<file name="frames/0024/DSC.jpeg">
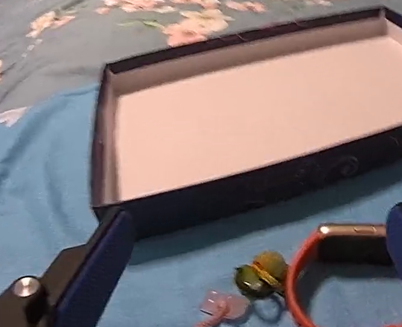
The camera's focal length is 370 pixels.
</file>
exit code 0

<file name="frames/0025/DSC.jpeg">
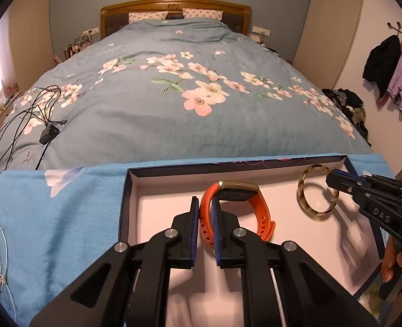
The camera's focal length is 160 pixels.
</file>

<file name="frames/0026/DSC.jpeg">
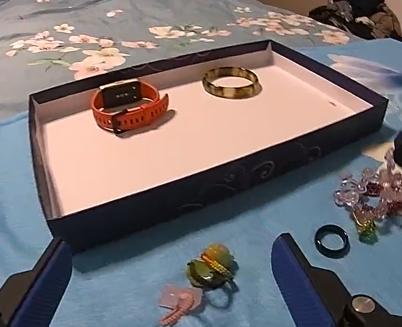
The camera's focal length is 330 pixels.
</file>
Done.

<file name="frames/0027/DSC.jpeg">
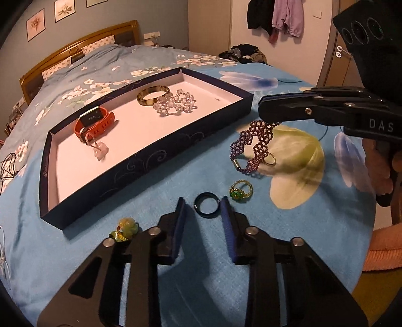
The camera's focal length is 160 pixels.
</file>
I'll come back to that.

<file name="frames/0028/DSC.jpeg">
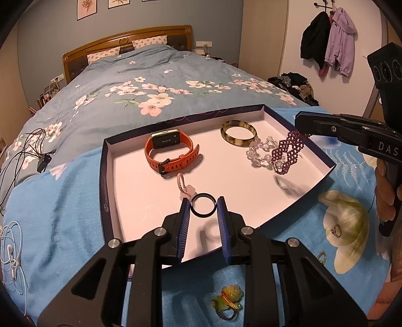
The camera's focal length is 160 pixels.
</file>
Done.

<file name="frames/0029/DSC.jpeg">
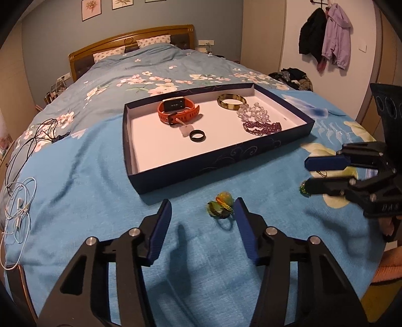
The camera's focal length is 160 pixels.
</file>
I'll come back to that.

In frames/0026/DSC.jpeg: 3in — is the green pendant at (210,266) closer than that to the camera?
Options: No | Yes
No
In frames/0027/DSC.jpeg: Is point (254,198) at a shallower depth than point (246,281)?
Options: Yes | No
No
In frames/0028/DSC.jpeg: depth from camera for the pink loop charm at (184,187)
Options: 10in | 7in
7in
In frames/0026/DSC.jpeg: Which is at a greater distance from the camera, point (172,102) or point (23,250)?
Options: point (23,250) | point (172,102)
point (172,102)
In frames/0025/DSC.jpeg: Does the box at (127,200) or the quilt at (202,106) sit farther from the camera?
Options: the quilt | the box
the quilt
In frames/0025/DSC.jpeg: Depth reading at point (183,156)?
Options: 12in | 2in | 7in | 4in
12in
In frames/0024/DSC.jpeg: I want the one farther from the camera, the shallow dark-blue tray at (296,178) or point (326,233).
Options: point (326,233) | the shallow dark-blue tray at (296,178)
the shallow dark-blue tray at (296,178)
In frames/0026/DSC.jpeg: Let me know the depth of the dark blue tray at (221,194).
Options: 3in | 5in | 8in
8in
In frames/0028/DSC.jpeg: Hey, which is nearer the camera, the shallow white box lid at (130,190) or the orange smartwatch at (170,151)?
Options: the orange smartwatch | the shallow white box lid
the shallow white box lid
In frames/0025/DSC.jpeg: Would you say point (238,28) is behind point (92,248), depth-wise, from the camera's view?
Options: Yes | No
Yes
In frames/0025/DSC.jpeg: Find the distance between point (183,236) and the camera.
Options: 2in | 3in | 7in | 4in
3in
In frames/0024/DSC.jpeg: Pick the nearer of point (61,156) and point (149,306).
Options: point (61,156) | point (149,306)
point (149,306)
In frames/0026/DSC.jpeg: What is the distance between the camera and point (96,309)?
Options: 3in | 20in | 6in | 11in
6in
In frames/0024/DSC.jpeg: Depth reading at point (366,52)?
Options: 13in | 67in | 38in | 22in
13in
